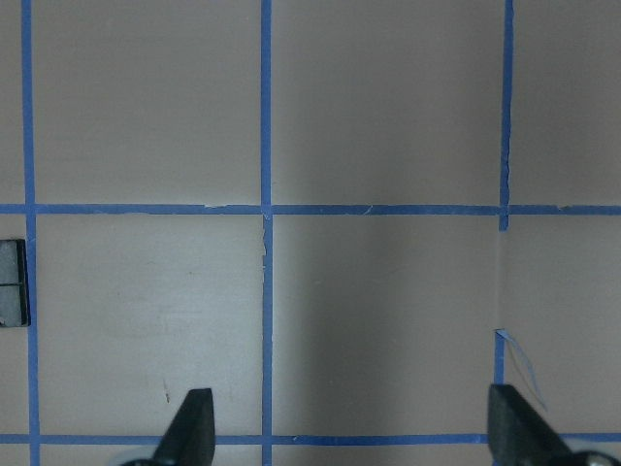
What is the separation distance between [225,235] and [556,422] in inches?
15.68

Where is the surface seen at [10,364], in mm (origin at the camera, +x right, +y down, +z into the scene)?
(-313, 134, 463)

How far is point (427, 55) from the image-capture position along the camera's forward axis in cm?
45.4

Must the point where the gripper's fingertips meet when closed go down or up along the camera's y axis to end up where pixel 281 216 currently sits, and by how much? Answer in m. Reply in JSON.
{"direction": "up", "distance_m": 0.077}

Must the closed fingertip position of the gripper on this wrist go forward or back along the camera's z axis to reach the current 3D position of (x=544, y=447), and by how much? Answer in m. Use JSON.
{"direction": "back", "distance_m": 0.051}

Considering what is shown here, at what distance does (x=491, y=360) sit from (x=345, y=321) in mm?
157

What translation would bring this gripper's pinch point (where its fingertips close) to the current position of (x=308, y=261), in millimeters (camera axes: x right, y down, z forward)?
(-18, -30, 302)

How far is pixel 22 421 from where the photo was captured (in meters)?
0.47

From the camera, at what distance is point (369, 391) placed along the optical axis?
46.8 cm

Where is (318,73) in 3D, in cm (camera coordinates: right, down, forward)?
(0.6, -16.3, 45.4)

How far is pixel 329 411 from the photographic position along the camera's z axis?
1.539 ft

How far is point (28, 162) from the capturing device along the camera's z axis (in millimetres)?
455

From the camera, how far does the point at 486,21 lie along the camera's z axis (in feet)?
1.49

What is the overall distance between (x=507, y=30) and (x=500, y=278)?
0.25 meters

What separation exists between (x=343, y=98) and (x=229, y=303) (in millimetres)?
239

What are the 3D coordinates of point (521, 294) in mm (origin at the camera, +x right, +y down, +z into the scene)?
(216, 62, 466)

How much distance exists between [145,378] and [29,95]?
310 mm

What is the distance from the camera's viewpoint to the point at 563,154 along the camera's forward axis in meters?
0.46

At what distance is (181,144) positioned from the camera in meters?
0.46

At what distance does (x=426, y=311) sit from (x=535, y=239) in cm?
13.4

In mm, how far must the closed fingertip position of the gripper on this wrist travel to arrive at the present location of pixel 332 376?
320

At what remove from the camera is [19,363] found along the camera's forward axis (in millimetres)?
463
